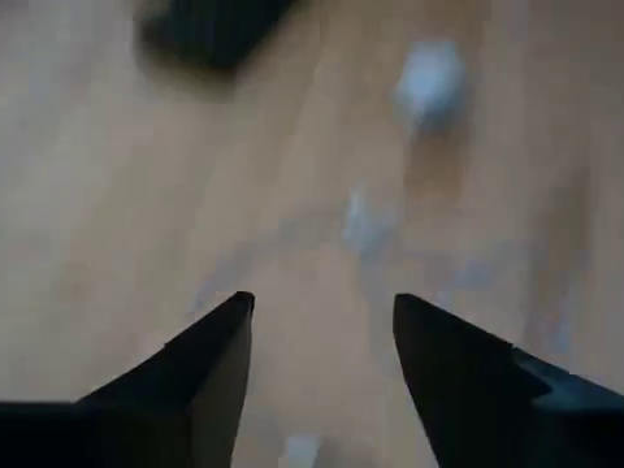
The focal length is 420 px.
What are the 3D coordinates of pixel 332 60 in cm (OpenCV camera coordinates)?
(1.6, -14.7, 35.9)

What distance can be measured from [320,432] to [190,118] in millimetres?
241

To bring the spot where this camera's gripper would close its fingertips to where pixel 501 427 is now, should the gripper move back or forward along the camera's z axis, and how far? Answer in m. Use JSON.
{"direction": "back", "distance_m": 0.046}

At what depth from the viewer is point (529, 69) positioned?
1.203 feet

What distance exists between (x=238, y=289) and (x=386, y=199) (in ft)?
0.402

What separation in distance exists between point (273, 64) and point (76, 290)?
0.770ft

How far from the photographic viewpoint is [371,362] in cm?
25.4

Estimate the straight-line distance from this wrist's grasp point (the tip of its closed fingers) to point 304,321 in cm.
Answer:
15.5

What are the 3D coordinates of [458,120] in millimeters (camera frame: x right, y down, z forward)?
(115, -90, 342)

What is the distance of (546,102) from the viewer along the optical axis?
353 millimetres

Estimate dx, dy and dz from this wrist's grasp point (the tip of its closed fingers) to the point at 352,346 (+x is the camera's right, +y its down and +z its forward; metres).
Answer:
(0.022, 0.048, 0.147)

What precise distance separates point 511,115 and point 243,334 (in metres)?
0.331

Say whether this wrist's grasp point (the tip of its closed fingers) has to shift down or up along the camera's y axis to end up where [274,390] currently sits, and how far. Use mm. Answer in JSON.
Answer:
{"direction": "down", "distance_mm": 71}

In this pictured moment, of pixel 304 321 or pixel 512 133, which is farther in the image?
pixel 512 133

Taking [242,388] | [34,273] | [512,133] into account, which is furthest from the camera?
[512,133]

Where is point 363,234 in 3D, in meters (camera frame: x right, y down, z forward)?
(0.034, 0.000, 0.291)

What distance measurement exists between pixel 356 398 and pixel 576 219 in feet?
0.666

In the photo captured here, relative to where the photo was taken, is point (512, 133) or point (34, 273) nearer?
point (34, 273)

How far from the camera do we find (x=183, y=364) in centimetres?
6.6

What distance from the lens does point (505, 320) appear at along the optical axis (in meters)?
0.272

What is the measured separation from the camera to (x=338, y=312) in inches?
10.46

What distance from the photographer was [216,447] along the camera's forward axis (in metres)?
0.071

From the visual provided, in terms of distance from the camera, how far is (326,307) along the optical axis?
0.266 metres

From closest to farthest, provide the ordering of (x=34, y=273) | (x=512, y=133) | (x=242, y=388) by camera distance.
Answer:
1. (x=242, y=388)
2. (x=34, y=273)
3. (x=512, y=133)

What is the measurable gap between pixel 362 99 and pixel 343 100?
15 mm

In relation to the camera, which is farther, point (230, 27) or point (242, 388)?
point (230, 27)

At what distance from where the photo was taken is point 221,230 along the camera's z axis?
284mm
